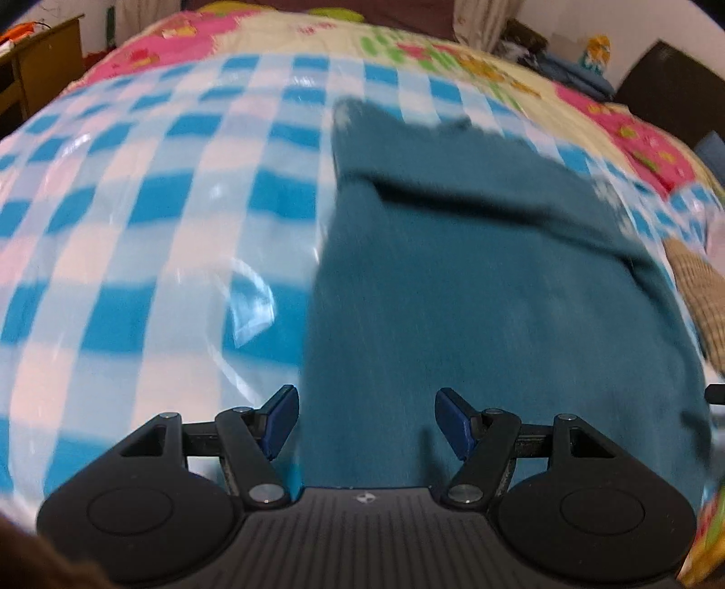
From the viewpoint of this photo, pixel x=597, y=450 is 2.8 in away.
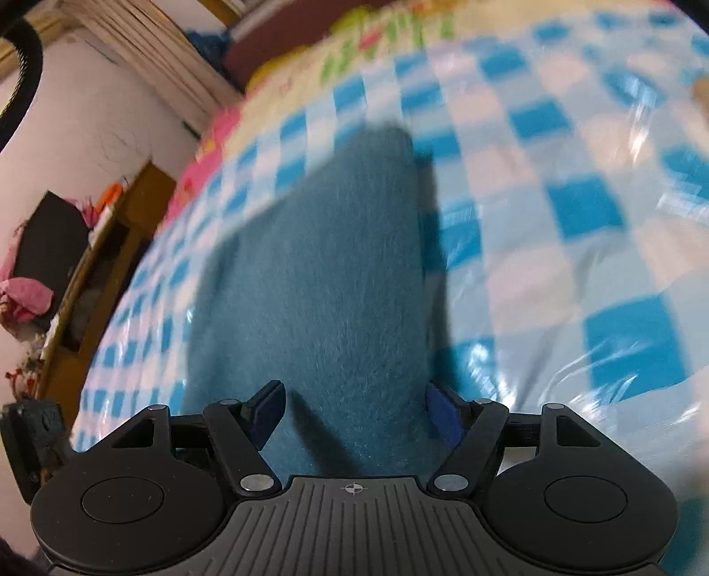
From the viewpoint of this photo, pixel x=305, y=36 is 58.6 in away.
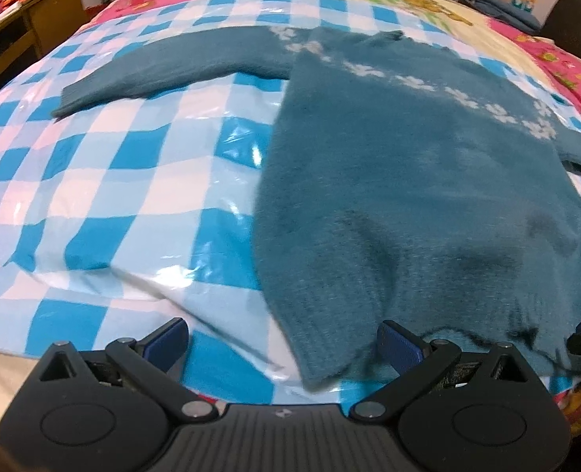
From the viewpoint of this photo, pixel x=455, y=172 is 9.8 in away.
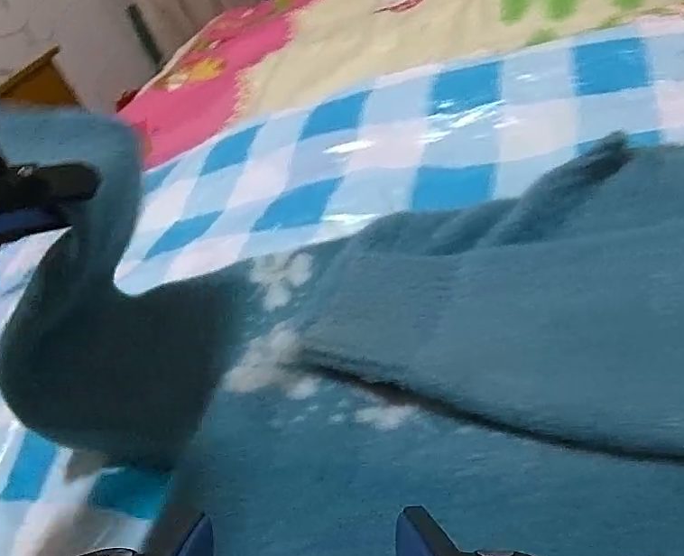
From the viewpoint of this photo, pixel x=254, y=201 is 19.9 in away.
